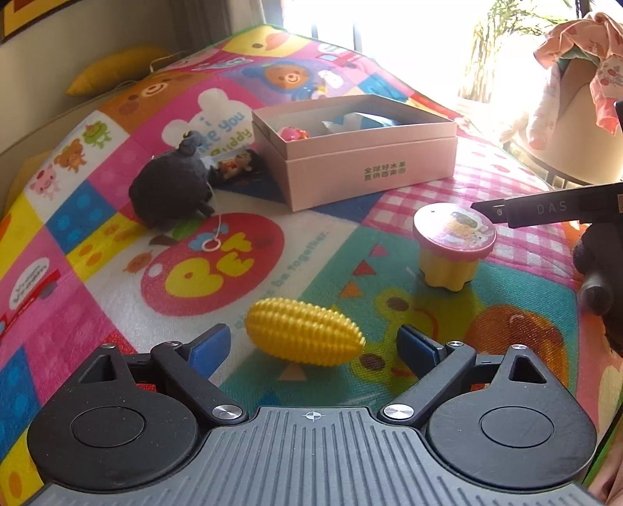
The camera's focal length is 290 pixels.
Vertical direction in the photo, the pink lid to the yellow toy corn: down.
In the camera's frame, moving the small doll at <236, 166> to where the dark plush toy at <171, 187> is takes 0.04 m left, 0.04 m down and 0.08 m back.
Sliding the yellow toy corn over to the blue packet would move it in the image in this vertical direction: up.
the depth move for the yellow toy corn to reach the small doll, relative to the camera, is farther
